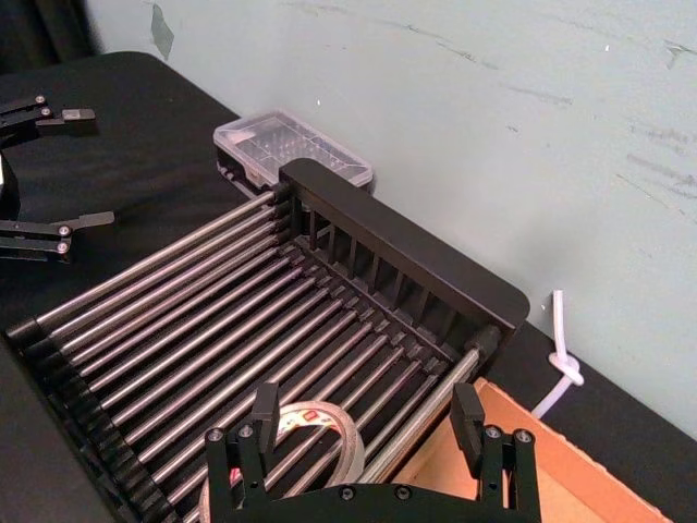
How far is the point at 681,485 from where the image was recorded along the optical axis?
0.28 meters

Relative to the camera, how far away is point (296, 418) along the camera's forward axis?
27.5 cm

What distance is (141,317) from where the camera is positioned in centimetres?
30.7

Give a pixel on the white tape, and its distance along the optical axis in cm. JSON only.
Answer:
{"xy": [317, 437], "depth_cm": 27.7}

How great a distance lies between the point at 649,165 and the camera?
25.1cm

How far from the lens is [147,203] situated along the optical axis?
0.44 metres

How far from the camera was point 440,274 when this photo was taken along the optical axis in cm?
27.9

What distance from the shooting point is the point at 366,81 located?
0.38m

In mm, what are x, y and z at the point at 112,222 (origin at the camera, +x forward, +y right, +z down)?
(252, -141, -27)

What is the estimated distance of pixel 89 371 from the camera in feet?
0.96

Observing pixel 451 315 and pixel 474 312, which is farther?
pixel 451 315

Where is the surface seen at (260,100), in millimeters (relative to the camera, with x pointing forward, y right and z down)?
(519, -110, -203)

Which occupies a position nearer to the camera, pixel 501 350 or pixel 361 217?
pixel 501 350

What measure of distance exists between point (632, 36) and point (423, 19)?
0.461 ft

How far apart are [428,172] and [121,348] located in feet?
0.93

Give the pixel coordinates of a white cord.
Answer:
(561, 365)

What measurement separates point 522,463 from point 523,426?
0.15 meters

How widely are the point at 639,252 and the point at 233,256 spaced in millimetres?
295

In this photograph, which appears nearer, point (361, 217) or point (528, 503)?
point (528, 503)
